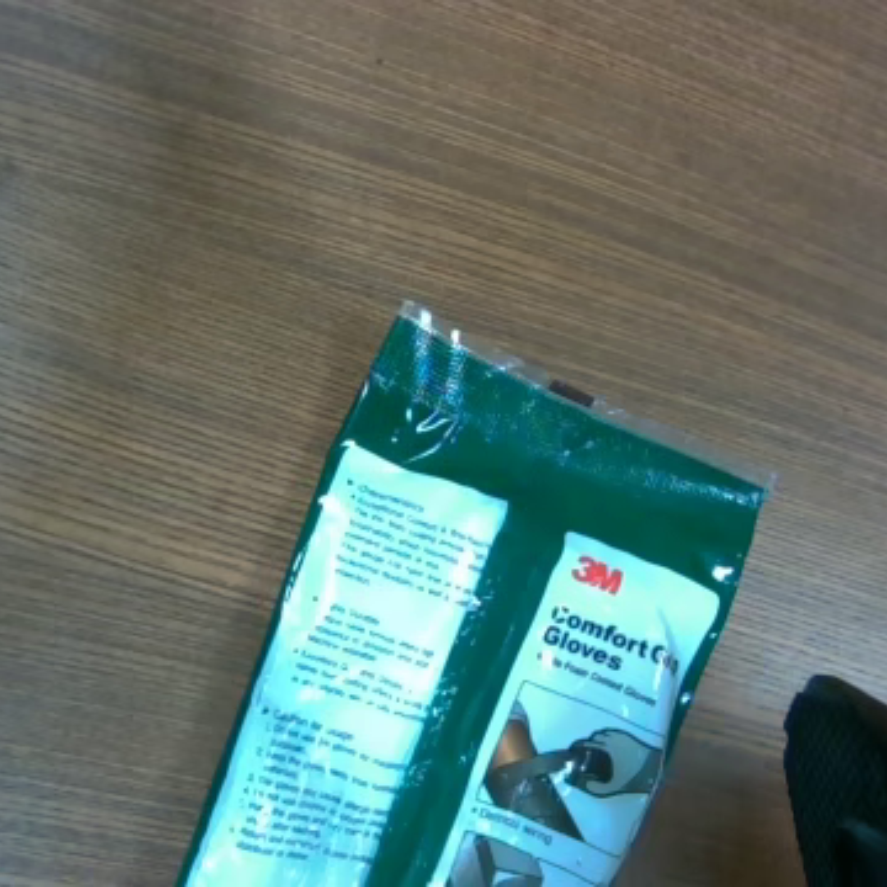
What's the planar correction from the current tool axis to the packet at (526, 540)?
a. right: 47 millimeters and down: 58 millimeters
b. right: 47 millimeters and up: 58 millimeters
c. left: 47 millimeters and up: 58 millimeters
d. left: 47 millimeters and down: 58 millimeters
a
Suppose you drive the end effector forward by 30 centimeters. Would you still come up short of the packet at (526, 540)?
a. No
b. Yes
a
